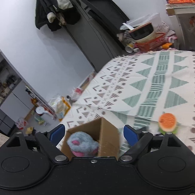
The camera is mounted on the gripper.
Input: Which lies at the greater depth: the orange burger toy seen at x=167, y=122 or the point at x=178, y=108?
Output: point at x=178, y=108
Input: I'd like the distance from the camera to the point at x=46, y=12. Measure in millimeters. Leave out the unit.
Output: 867
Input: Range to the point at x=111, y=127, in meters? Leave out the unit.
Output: 0.299
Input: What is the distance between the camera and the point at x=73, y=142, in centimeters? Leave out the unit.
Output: 30.7
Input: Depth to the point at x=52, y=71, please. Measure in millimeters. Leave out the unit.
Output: 1363
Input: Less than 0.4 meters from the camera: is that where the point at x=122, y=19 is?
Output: No
